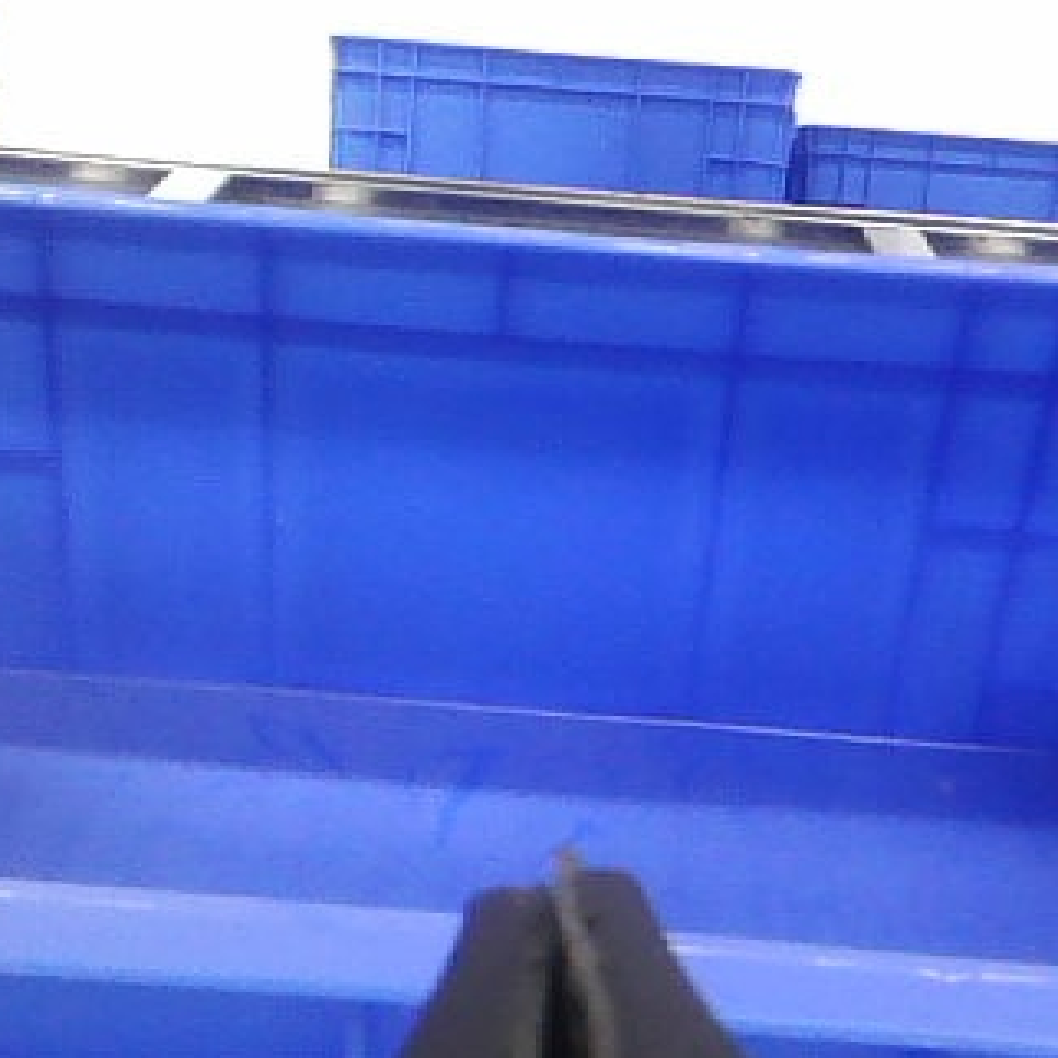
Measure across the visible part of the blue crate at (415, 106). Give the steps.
True size ~ 39.6 cm
Edges: (332, 102), (790, 137)
Size in pixels = sqrt((790 - 332)**2 + (137 - 102)**2) = 459 px
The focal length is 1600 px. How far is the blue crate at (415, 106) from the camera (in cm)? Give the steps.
Depth = focal length * true size / size in pixels = 1600 * 39.6 / 459 = 138.0 cm
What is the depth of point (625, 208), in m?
1.081
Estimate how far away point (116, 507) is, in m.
0.494
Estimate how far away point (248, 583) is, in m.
0.503
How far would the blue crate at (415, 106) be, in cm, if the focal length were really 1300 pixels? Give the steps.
Depth = focal length * true size / size in pixels = 1300 * 39.6 / 459 = 112.2 cm
